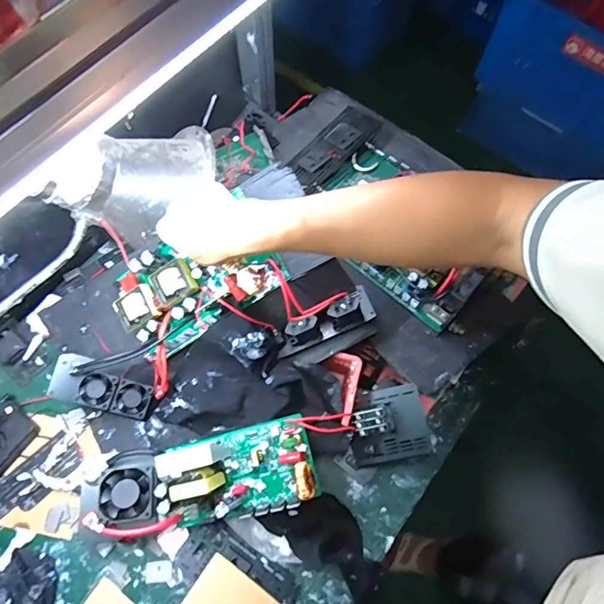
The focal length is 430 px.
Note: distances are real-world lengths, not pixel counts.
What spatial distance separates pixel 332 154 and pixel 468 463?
668 millimetres

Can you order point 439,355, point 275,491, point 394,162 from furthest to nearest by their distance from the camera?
1. point 394,162
2. point 439,355
3. point 275,491

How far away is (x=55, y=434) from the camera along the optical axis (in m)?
0.59

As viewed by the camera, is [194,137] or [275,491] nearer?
[275,491]

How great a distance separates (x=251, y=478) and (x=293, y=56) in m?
2.15

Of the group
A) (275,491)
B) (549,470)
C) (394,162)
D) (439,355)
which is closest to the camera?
(275,491)

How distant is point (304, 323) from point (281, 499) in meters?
0.21

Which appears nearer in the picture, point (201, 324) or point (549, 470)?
point (201, 324)

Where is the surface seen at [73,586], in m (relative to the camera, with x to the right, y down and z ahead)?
(-0.276, 0.344, 0.524)

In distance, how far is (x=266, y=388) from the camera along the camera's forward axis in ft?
1.74

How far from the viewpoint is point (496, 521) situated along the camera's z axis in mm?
865

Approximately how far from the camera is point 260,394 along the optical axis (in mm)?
534

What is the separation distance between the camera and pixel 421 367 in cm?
58.3

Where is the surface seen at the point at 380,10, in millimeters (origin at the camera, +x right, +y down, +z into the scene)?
(309, -1156, 1720)

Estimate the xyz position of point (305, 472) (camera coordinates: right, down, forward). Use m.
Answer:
(0.004, 0.191, 0.485)

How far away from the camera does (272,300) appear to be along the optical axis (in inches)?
21.47

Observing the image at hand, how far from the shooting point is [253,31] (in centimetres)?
64.7

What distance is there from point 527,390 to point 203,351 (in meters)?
0.60

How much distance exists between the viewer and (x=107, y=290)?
1.947 feet

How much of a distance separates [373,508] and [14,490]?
463mm

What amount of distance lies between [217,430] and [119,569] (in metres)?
0.20

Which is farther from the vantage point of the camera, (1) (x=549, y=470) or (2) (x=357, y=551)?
(1) (x=549, y=470)

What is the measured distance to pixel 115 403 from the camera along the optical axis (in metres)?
0.53
